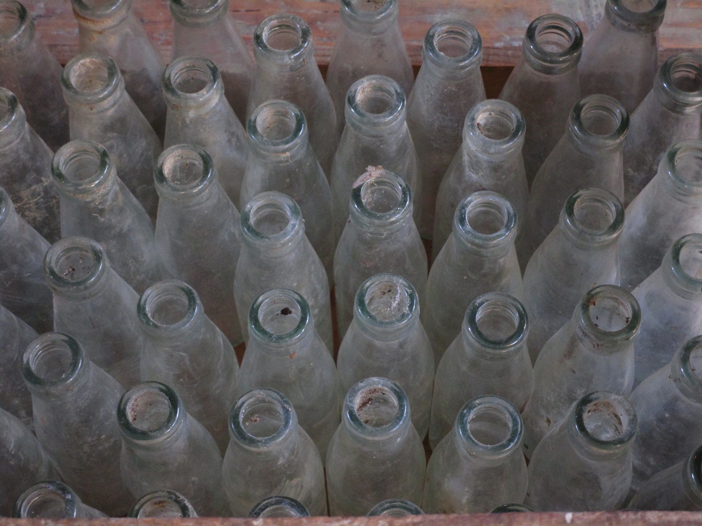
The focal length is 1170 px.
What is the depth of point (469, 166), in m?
0.755
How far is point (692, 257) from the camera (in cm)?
70.1
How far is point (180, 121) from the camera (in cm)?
77.0
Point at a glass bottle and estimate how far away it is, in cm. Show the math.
Pixel: (442, 106)
Endpoints: (422, 236), (458, 20)
Size in pixels = sqrt((458 - 422)^2 + (236 - 20)^2) = 219 px
Physical size ≈ 14.8 cm
Distance = focal length * physical size / size in pixels = 1170 * 14.8 / 219 = 79.1 cm
